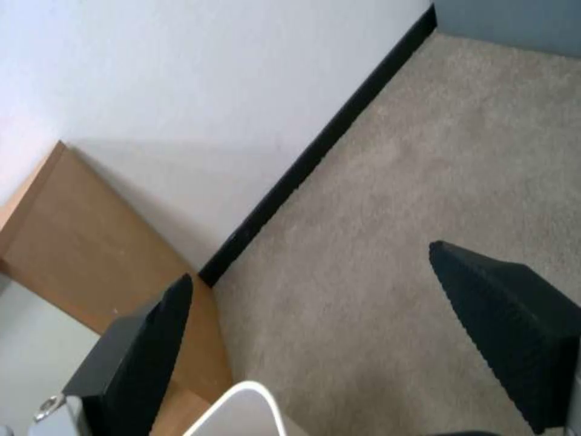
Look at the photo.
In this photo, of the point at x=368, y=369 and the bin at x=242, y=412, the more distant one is the point at x=368, y=369.
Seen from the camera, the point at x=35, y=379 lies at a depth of thirty-nine centimetres.
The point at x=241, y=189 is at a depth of eighty centimetres.
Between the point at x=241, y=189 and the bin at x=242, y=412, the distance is fifty-five centimetres.
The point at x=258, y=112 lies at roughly seventy-three centimetres from the camera.
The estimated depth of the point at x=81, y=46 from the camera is fifty-five centimetres.
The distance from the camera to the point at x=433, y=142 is sixty-five centimetres.
